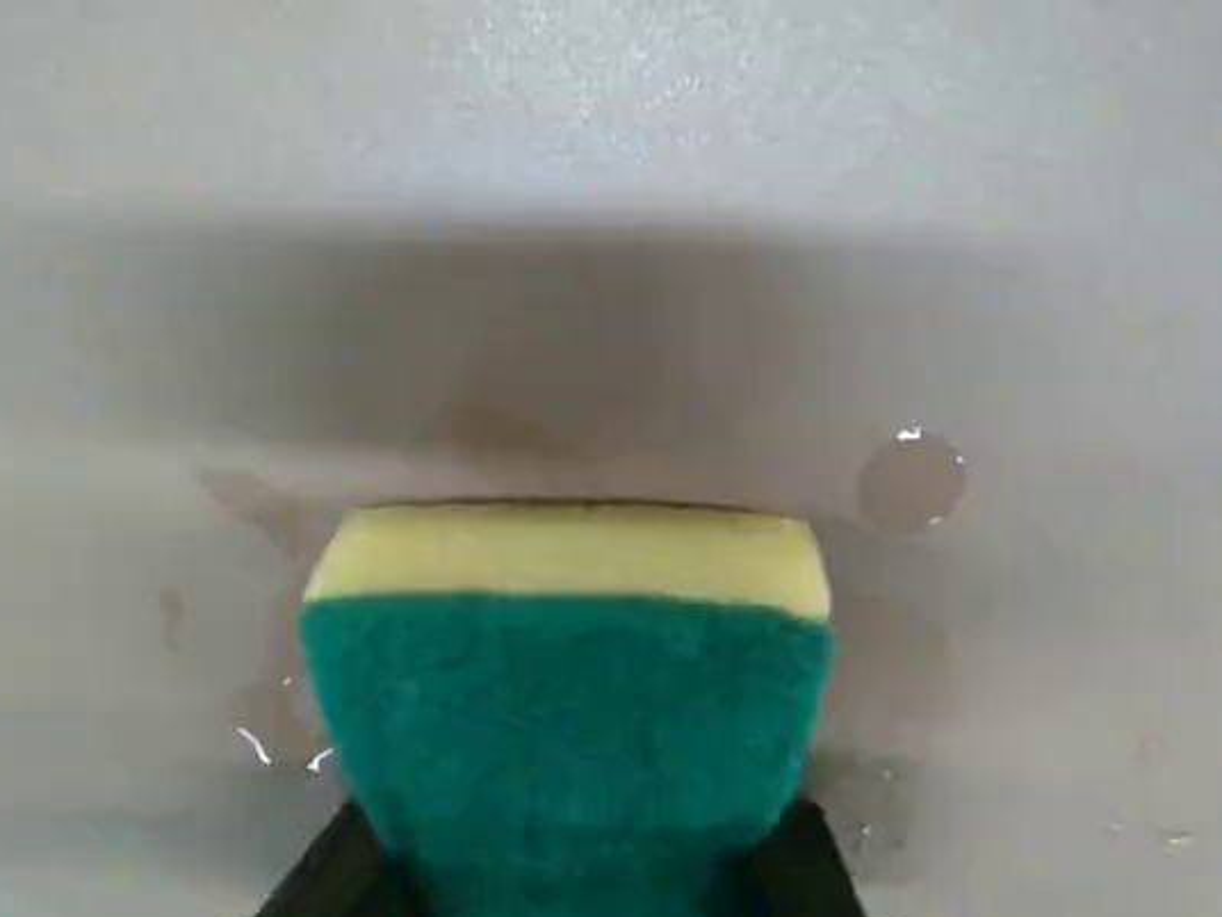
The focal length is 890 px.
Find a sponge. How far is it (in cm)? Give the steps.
Position in the image: (571, 694)
Endpoints: (356, 799), (789, 799)
Apparent size = 789 − 356 = 433 px
True size ≈ 5.8 cm
Depth = focal length × true size / apparent size = 890 × 5.8 / 433 = 11.9 cm
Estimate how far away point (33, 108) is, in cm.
11.4
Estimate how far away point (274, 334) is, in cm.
12.5
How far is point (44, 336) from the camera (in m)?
0.125
